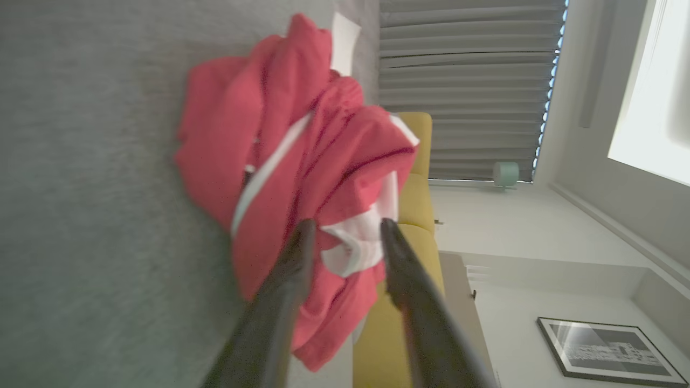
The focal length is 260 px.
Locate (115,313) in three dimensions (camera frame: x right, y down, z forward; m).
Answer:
(-0.086, 0.041, 0.095)

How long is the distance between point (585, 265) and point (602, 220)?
87.9 cm

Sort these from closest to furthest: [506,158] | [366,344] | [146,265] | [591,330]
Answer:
[146,265] < [366,344] < [591,330] < [506,158]

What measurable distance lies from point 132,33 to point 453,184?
3.687 m

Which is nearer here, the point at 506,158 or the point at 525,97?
the point at 525,97

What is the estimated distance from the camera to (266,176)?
0.121 metres

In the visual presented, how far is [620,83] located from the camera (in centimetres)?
229.2

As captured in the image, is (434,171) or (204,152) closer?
(204,152)

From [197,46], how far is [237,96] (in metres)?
0.047

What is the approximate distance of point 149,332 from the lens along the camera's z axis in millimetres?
108

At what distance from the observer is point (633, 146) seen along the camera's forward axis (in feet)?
7.090

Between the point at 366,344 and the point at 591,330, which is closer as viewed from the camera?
the point at 366,344

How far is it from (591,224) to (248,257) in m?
3.133

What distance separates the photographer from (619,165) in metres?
2.301

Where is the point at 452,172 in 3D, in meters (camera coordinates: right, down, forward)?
(1.464, -0.456, 3.599)

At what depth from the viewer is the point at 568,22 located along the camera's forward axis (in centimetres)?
267.1

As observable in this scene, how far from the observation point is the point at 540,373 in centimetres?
135.5

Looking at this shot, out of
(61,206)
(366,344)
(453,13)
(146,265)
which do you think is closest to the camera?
(61,206)

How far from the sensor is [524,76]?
9.827 ft

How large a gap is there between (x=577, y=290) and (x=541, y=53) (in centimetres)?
259.6

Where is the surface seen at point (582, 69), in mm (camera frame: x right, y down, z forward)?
(2629, -1518, 2790)

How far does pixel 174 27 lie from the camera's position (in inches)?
4.40

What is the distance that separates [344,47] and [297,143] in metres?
0.101
